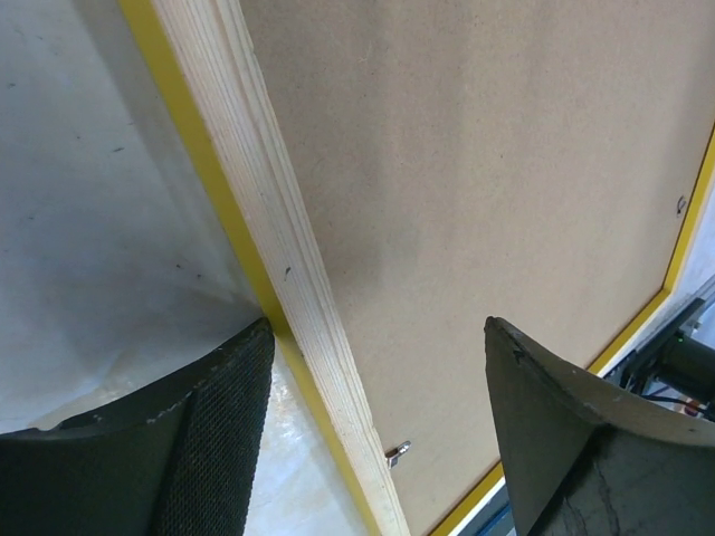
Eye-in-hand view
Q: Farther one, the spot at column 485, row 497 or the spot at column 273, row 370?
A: the spot at column 485, row 497
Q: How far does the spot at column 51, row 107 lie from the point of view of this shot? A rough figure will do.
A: 4 inches
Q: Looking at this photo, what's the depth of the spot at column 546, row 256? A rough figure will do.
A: 10 inches
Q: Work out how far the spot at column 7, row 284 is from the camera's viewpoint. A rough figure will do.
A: 4 inches
